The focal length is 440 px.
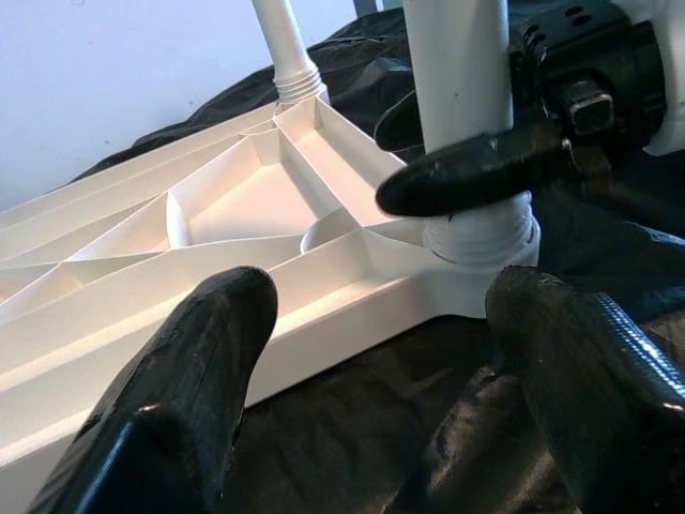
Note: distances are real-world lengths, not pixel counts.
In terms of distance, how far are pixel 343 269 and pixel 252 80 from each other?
23.34 inches

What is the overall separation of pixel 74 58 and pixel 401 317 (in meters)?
0.59

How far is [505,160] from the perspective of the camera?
0.15m

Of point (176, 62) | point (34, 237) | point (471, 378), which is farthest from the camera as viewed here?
point (176, 62)

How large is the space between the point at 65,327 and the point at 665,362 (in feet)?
0.93

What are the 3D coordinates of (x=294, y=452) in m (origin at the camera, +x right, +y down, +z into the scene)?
(-0.022, 0.083, 0.186)

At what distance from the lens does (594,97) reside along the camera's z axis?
0.14m

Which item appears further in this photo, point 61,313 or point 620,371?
point 61,313

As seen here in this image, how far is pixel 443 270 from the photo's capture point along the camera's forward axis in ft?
0.71

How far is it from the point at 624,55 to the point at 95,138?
25.36 inches

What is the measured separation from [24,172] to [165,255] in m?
0.42

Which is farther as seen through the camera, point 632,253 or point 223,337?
point 632,253

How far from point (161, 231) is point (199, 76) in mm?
443

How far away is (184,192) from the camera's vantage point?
0.37 m

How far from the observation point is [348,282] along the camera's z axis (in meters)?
0.23

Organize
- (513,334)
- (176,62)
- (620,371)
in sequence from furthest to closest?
(176,62), (513,334), (620,371)

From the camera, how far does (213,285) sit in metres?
0.08

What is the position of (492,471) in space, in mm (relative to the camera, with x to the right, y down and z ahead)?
(54, 79, 161)

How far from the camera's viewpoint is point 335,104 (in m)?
0.48

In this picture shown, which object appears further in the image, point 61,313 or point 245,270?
point 61,313

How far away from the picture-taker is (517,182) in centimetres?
15.6

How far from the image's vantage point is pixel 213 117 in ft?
2.01

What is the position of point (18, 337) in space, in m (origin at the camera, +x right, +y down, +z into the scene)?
(-0.187, 0.046, 0.248)
